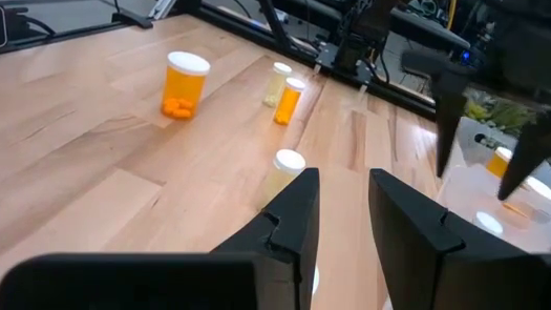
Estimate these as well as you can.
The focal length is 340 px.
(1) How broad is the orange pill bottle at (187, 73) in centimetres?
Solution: 4.1
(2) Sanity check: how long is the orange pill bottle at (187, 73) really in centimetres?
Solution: 7.8
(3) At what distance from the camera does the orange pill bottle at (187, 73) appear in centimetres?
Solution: 37.0
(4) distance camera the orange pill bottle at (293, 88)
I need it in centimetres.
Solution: 45.4
